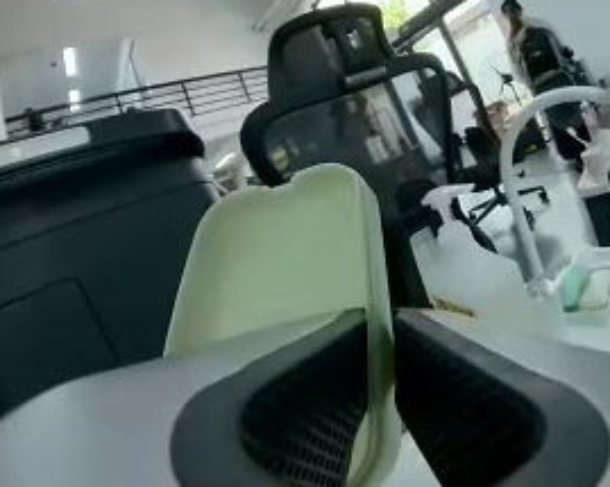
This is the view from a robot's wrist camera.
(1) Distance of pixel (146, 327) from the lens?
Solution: Approx. 461 millimetres.
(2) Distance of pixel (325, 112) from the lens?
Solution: Approx. 644 millimetres.
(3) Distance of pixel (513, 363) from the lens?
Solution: Approx. 71 millimetres.
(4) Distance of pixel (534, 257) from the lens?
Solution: Approx. 403 millimetres.
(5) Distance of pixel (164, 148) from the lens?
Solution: Approx. 499 millimetres.
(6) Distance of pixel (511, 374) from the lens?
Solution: Approx. 68 millimetres.
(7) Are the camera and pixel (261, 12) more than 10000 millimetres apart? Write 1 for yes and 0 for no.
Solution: 0
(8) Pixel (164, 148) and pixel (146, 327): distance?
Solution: Approx. 252 millimetres.
